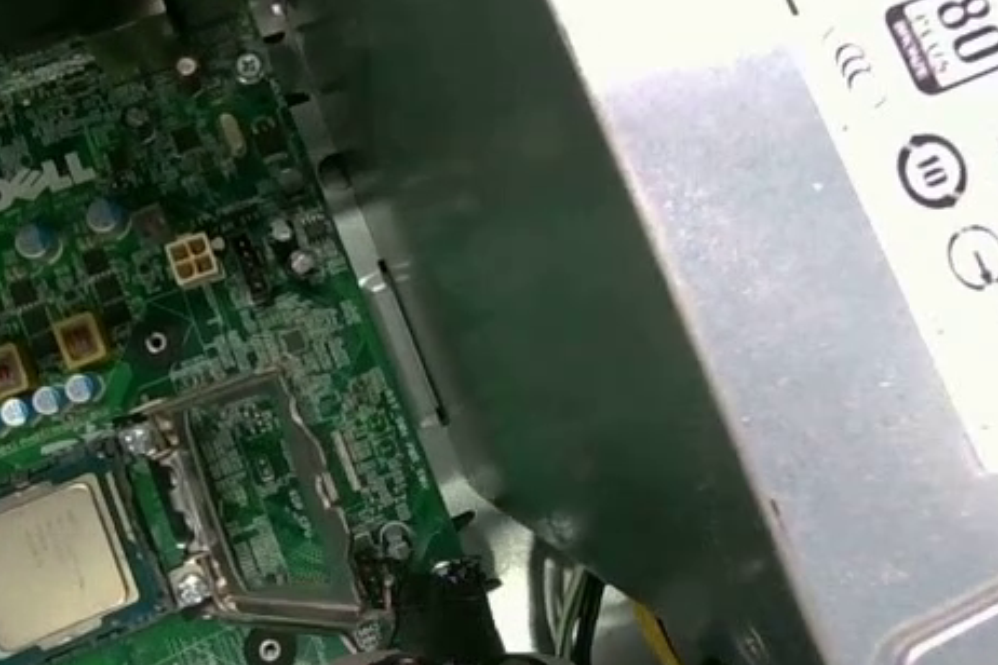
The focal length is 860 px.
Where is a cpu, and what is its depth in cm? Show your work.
Pixel: (46, 566)
Edge pixels: (19, 493), (72, 639)
Apparent size = sqrt((72 - 19)**2 + (639 - 493)**2) = 155 px
Real size ~ 3.4 cm
Distance from the camera = focal length * real size / apparent size = 860 * 3.4 / 155 = 18.9 cm
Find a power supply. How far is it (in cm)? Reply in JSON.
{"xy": [737, 240], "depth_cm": 7.0}
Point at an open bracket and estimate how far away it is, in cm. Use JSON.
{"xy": [262, 499], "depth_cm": 20.0}
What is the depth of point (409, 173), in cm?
15.1
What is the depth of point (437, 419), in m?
0.213
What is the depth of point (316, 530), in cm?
20.0
